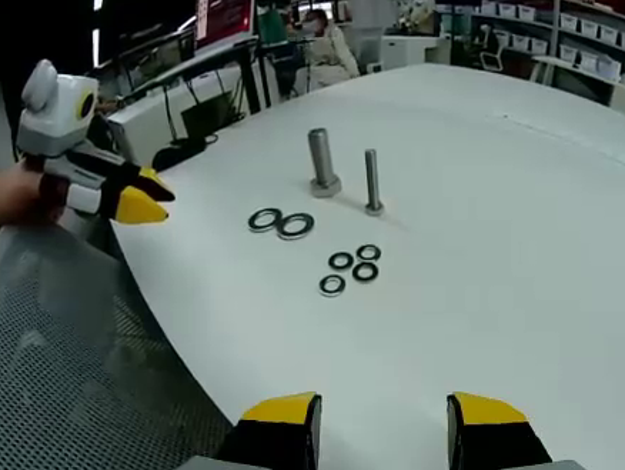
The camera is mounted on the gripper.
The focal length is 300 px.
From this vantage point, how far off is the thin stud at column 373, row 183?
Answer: 255mm
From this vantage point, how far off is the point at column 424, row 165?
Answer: 329mm
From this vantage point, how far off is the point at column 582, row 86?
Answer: 2531mm
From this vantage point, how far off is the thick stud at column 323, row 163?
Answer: 296mm
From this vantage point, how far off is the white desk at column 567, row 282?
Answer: 165mm
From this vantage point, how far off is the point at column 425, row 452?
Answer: 114mm
